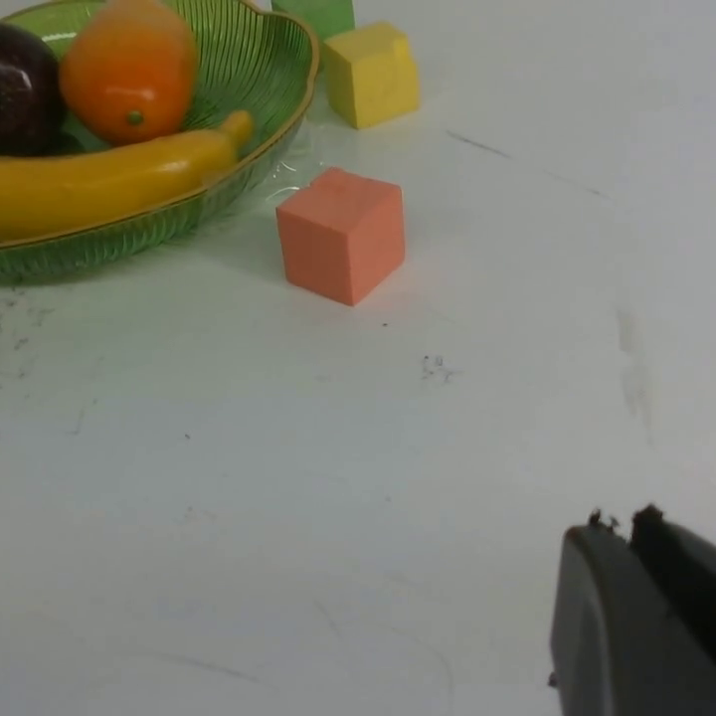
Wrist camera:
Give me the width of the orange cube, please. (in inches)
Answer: 2.1 inches
